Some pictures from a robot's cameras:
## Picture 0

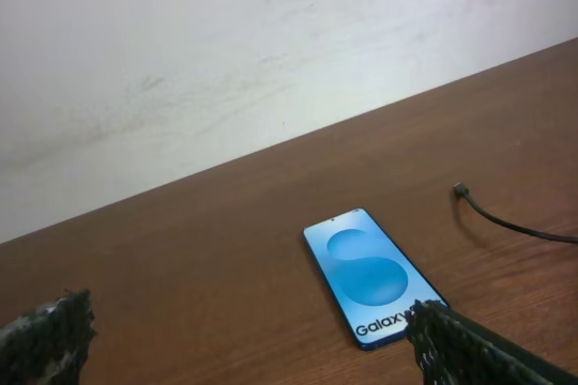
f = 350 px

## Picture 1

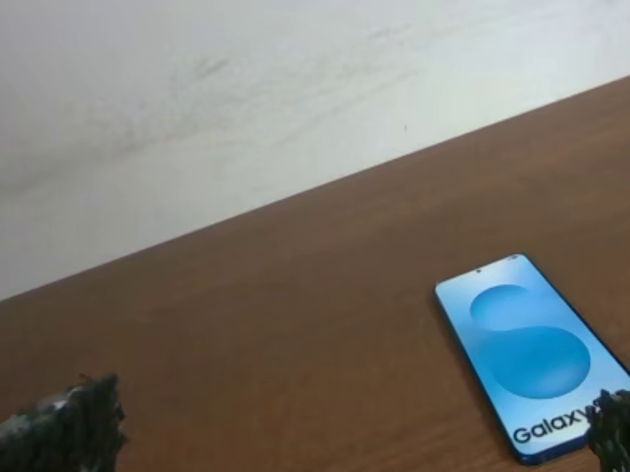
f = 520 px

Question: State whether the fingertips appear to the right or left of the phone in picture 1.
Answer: left

